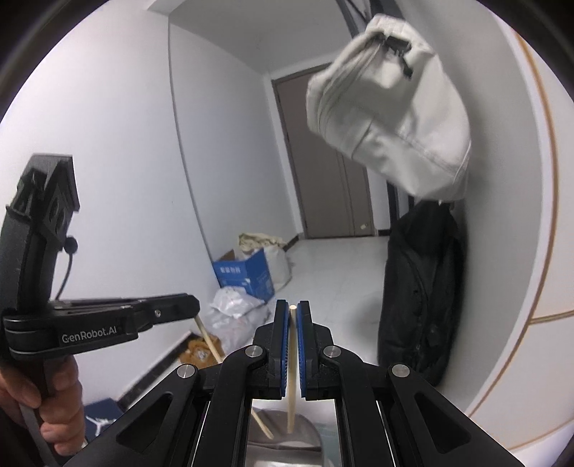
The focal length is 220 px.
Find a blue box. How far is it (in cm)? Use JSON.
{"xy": [250, 274], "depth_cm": 135.3}
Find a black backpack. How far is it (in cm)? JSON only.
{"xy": [423, 269], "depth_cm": 29.5}
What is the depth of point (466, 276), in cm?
28.7
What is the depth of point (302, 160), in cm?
233.3
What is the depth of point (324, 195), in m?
2.399
